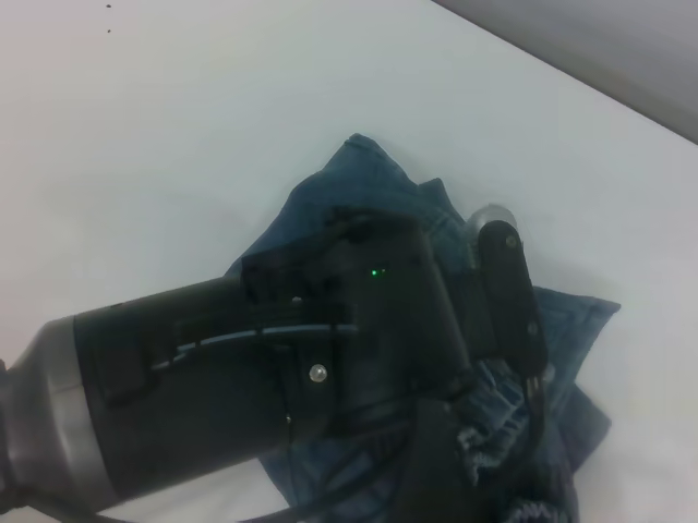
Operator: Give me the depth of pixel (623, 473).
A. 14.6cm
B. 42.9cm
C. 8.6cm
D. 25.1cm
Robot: B. 42.9cm
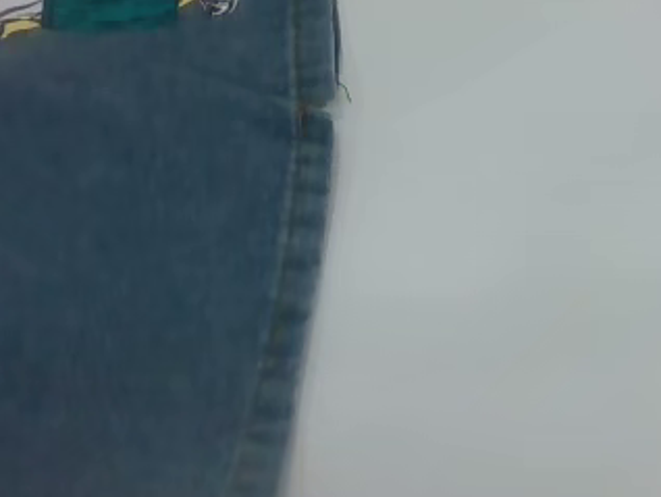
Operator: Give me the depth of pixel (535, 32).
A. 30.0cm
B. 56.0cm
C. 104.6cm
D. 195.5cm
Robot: B. 56.0cm
